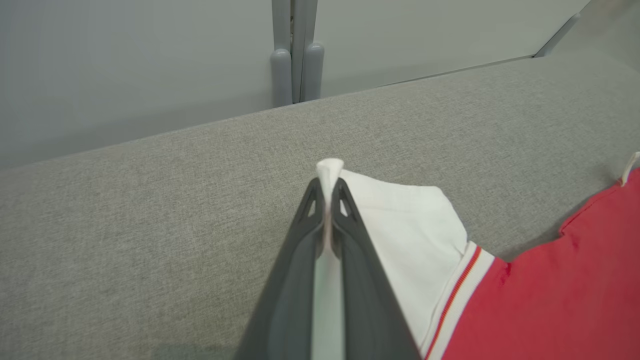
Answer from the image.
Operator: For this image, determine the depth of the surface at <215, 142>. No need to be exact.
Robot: The surface at <215, 142> is at a depth of 203 mm.
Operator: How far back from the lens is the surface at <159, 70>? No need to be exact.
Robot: The estimated depth of the surface at <159, 70> from the camera is 387 mm.
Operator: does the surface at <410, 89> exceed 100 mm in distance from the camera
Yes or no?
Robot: Yes
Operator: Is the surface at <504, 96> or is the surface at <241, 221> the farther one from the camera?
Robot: In terms of distance to the camera, between the surface at <504, 96> and the surface at <241, 221> the larger belongs to the surface at <504, 96>.
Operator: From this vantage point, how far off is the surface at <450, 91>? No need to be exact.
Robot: In this image, the depth of the surface at <450, 91> is roughly 278 mm.
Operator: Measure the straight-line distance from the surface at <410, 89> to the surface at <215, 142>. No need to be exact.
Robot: Straight-line distance, the surface at <410, 89> to the surface at <215, 142>: 217 mm.
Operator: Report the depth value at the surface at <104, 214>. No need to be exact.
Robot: Looking through the camera, the surface at <104, 214> is about 156 mm away.
